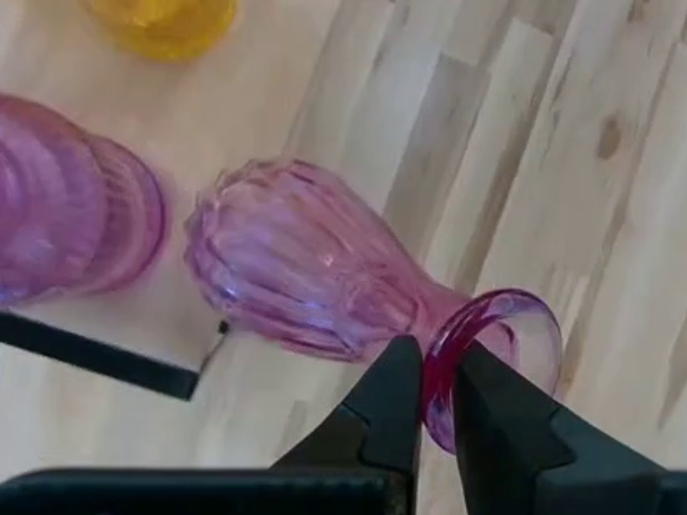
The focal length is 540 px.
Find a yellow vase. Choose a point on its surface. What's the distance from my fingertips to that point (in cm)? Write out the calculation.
Where the fingertips would meet: at (441, 363), depth ≈ 11.0 cm
Yellow vase: at (162, 4), depth ≈ 18.7 cm
Forward = object depth - fingertip depth = 18.7 - 11.0 = 7.7 cm
Right of the fingertips ≈ -9.0 cm
Down from the fingertips ≈ -11.1 cm
Straight-line distance = sqrt(forward^2 + right^2 + down^2) = sqrt(7.7^2 + (-9.0)^2 + (-11.1)^2) = 16.2 cm
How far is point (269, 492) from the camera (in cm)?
3.5
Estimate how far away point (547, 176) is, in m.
0.427
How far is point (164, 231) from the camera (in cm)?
23.5
